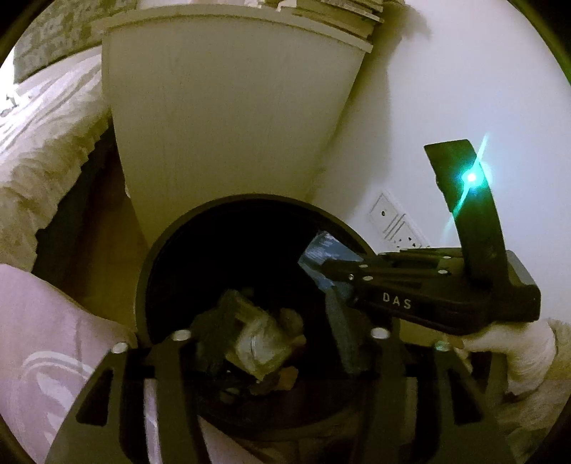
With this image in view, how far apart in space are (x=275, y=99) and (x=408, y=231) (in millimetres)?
430

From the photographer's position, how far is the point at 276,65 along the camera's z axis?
0.351 metres

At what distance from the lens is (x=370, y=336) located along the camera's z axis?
0.070m

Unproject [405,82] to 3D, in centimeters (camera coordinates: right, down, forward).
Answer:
(27.1, -34.1, 33.4)

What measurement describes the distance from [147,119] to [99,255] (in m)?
0.577

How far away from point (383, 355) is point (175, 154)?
0.537 metres

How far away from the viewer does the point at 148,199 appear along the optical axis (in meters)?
0.521

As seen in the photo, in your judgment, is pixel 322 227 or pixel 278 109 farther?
pixel 278 109

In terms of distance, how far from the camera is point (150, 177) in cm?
47.1

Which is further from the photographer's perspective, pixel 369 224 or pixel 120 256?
pixel 120 256

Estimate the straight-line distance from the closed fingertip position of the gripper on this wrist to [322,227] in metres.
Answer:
0.202

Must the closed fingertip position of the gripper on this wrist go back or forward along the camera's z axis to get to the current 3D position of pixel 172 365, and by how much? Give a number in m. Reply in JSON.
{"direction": "back", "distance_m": 0.076}

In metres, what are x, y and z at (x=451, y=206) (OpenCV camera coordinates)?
(0.100, -0.019, 0.100)

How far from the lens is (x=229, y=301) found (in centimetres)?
10.2

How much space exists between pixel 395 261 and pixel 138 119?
51.3cm

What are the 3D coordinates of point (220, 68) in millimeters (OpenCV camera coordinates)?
(-119, -331, 322)

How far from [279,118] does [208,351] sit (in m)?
0.516

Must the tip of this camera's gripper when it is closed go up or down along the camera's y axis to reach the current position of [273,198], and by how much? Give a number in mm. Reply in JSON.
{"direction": "up", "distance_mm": 88}

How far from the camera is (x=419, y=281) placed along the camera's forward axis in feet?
0.367

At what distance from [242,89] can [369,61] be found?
1.098 feet

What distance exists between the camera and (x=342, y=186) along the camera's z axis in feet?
2.044

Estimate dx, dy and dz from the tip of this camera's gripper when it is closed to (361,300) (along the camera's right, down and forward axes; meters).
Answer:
(0.058, 0.010, 0.018)

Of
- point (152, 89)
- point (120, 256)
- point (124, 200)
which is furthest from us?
point (124, 200)

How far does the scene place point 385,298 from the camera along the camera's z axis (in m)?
0.126

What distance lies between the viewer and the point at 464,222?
0.309 ft

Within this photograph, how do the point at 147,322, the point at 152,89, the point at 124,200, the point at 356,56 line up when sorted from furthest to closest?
the point at 124,200 > the point at 356,56 > the point at 152,89 > the point at 147,322

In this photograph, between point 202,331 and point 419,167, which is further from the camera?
point 419,167
